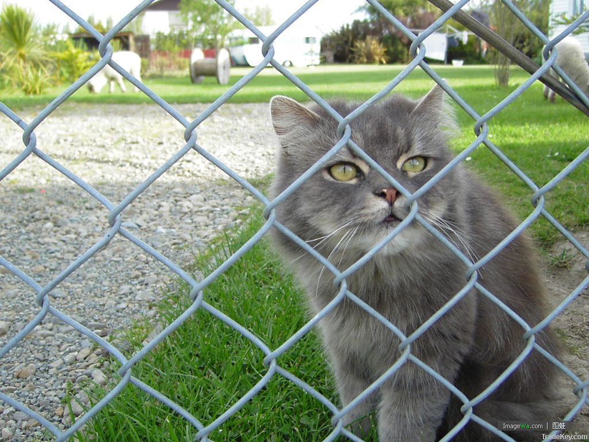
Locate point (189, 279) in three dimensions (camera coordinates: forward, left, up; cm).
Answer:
(109, 22, -12)

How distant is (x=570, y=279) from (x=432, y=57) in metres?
12.8

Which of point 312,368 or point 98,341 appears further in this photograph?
point 312,368

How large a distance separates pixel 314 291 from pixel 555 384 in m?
1.11

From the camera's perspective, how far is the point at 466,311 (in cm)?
180

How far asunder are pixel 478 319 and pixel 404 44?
11.1 meters

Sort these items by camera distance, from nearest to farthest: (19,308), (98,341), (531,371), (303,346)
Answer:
(98,341) → (531,371) → (303,346) → (19,308)

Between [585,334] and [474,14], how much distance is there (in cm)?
1096

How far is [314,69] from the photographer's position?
694 inches

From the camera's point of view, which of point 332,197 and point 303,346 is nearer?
point 332,197

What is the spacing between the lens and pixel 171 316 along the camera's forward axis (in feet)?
8.75

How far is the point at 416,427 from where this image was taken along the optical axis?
1849 millimetres

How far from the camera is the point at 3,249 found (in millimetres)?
4117

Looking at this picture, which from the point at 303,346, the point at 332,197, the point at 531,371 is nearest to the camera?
the point at 332,197

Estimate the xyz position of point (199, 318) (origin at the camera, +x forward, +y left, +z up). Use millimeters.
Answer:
(2639, 480, -492)

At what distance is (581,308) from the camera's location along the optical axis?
2887 millimetres

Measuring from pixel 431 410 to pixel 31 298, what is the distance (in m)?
2.64

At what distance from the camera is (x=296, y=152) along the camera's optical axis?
201cm

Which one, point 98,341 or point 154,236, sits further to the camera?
point 154,236

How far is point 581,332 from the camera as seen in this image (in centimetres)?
268

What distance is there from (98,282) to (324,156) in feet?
9.46

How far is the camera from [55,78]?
17.5 m

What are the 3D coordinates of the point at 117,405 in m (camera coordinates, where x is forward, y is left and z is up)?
(1.96, 0.67, -0.69)
